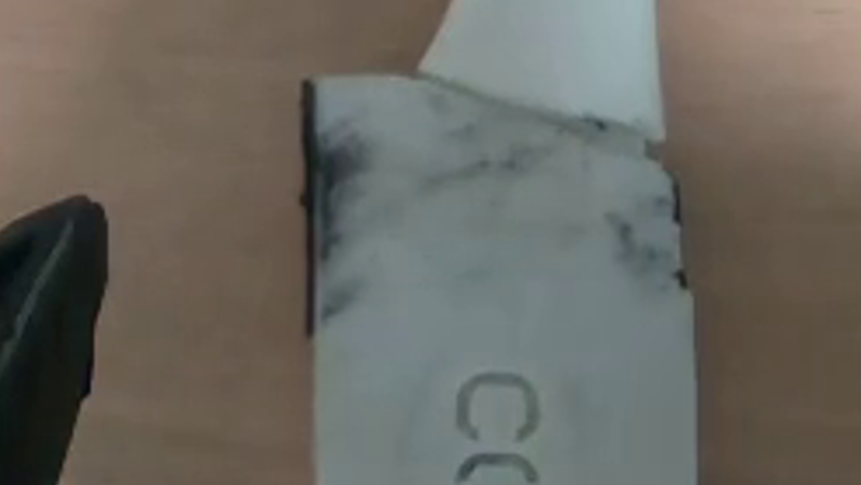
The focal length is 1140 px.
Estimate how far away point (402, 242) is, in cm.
12.3
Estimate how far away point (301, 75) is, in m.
0.158
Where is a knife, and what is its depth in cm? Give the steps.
Location: (500, 277)
Edge pixels: (313, 244), (679, 238)
Apparent size = sqrt((679 - 313)**2 + (244 - 238)**2) = 366 px
True size ~ 3.9 cm
Depth = focal length * true size / apparent size = 1140 * 3.9 / 366 = 12.1 cm
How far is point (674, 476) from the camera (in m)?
0.118
